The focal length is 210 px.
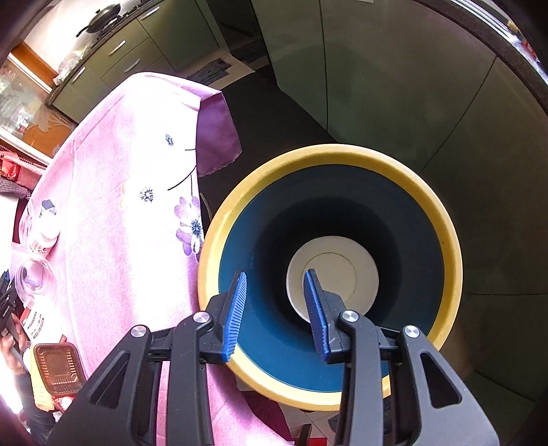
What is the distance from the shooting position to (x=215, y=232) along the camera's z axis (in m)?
0.177

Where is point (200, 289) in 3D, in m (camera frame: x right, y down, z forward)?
(-0.060, 0.053, 0.165)

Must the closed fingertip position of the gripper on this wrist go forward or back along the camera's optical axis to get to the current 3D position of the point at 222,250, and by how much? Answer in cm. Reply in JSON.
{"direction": "forward", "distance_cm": 5.3}

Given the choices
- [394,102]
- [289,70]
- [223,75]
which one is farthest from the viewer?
[223,75]

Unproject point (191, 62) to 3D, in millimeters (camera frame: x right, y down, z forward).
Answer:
(-645, -1309, 1224)

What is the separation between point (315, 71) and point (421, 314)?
72.2cm

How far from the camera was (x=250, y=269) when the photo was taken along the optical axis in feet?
0.758

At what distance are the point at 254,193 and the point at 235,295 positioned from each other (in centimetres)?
10.8

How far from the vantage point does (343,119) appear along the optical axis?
0.640 m

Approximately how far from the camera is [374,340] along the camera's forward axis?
61mm

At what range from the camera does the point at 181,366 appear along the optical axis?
0.169 feet

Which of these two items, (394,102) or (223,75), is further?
(223,75)

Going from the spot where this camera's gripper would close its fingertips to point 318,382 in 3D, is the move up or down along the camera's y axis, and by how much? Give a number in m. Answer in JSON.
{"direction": "down", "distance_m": 0.107}

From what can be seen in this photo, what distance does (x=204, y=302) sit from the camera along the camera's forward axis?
0.530 ft

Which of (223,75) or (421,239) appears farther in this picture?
(223,75)

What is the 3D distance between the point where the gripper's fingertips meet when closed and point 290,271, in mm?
162

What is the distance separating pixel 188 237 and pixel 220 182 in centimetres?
75.8

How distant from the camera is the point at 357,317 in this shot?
7.3cm

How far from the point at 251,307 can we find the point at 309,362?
9.0 cm

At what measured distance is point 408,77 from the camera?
270 millimetres

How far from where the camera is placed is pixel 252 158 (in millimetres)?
916

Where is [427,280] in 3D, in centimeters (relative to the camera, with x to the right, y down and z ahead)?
(15.1, 5.2, 16.0)

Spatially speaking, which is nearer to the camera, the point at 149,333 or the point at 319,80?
the point at 149,333

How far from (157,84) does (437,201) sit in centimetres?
34.6

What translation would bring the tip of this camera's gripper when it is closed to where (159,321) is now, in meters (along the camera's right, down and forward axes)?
(-0.087, 0.036, 0.004)

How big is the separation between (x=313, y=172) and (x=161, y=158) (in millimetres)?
153

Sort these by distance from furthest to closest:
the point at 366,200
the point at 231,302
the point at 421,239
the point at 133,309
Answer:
the point at 366,200
the point at 421,239
the point at 133,309
the point at 231,302
